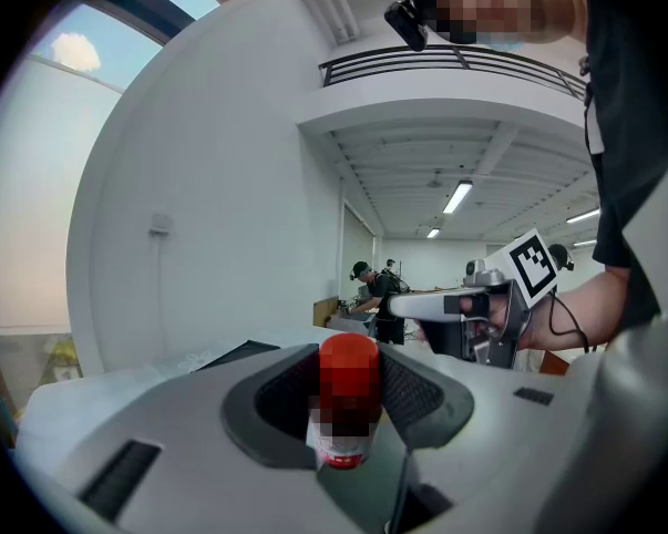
(1) Need to know the nearer one: the small bottle or pixel column 381, row 240. Answer in JSON.
Solution: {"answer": "small bottle"}
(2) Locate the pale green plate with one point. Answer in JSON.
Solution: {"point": null}
